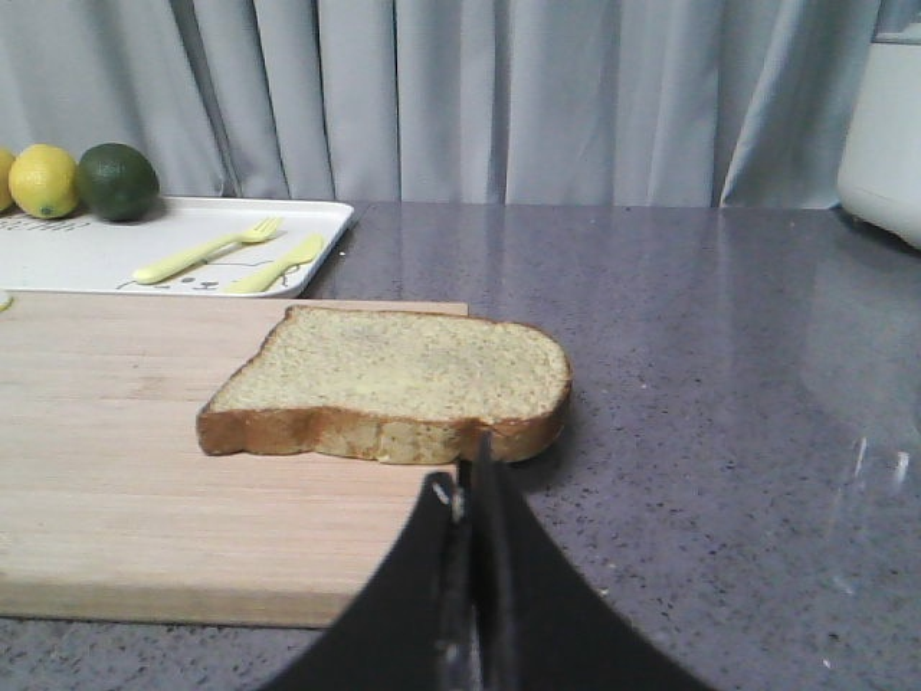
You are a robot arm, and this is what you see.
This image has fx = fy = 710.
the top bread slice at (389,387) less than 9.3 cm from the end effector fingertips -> No.
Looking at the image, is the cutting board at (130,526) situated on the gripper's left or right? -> To line up with the cutting board at (130,526), the gripper must shift left.
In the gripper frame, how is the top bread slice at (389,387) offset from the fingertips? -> The TCP reaches the top bread slice at (389,387) after a tool-frame translation of 3.2 cm to the left, 5.4 cm down and 16.5 cm forward.
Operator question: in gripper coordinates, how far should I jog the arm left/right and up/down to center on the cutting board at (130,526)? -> The sideways and vertical offset from the gripper's axis to the cutting board at (130,526) is 11.2 cm to the left and 7.4 cm down.
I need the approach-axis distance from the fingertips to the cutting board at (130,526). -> Only counting the approach direction, the cutting board at (130,526) is forward of the fingertip plane by 10.0 cm.
